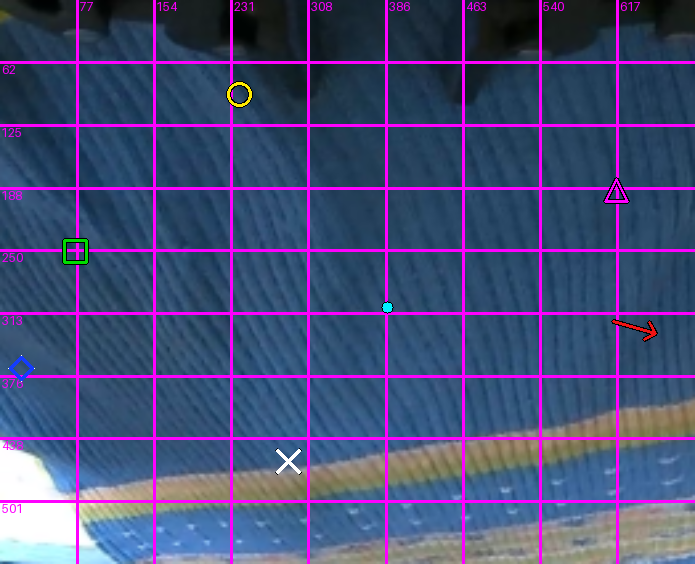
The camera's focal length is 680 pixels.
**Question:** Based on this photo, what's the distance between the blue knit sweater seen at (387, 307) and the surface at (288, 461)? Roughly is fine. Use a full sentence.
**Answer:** The distance of the blue knit sweater seen at (387, 307) from the surface at (288, 461) is about 4 in.

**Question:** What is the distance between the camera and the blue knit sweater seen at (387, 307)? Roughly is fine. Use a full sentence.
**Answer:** The camera's distance to the blue knit sweater seen at (387, 307) comes out to 8 in.

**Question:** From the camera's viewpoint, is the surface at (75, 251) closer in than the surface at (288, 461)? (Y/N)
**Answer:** Y

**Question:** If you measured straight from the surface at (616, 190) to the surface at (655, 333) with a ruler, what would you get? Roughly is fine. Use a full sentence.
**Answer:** Between the surface at (616, 190) and the surface at (655, 333), the distance is 2 in.

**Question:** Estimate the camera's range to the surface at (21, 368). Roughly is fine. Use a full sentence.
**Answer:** The surface at (21, 368) lies at roughly 11 in from the camera.

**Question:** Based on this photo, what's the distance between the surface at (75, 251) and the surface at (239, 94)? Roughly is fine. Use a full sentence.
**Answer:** The distance from the surface at (75, 251) to the surface at (239, 94) is 3 in.

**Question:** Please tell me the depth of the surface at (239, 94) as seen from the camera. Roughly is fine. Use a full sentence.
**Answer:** The z-distance from the camera to the surface at (239, 94) is 6 in.

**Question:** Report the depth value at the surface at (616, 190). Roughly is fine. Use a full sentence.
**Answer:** Seen from the camera, the surface at (616, 190) lies at a depth of 6 in.

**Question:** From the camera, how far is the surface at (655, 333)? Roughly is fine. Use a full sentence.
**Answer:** From the viewpoint of this photo, the surface at (655, 333) is 8 in away.

